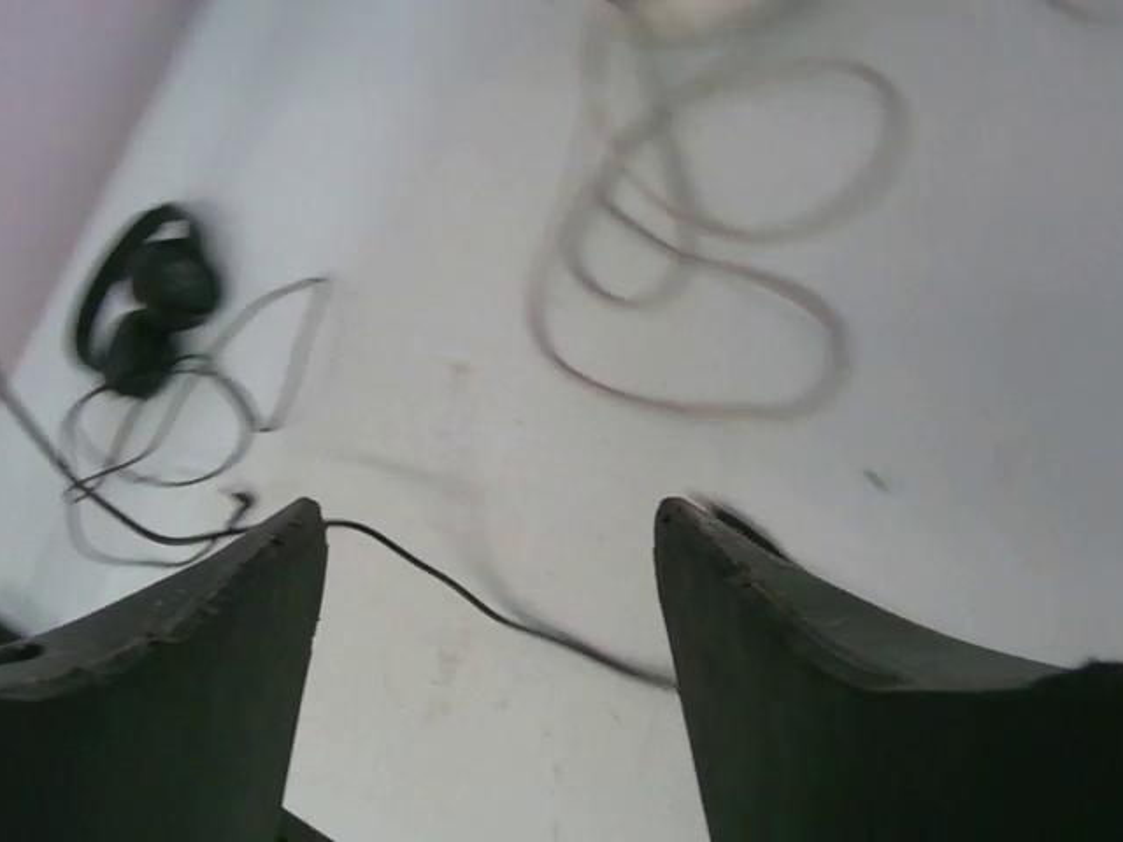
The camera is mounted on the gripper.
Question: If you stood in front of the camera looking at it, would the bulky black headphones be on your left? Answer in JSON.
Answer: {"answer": "no"}

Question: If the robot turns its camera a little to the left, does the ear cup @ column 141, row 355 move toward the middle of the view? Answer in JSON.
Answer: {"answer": "yes"}

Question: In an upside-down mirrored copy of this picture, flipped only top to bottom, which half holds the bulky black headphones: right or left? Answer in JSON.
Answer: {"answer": "left"}

